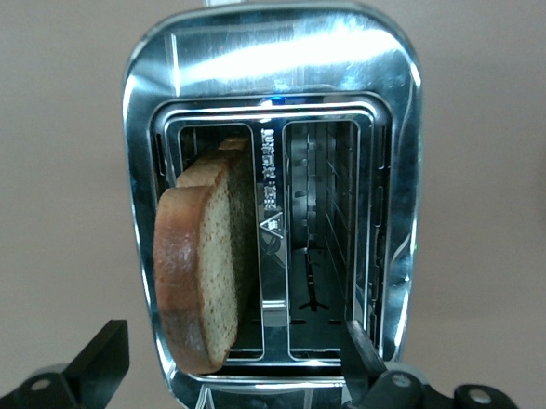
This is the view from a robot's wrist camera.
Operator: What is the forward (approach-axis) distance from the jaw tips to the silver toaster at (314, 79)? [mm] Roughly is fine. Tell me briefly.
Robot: About 12 millimetres.
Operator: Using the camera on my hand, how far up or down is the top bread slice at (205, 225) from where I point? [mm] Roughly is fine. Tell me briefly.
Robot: Jog 47 millimetres up.
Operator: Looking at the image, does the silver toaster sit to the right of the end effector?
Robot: yes
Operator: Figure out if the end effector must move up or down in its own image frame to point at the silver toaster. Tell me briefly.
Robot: Needs to go up.
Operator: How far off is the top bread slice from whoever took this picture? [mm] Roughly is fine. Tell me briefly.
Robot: The camera is 161 millimetres from the top bread slice.
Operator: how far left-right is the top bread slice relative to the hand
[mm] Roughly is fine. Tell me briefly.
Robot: That's 14 millimetres to the left.
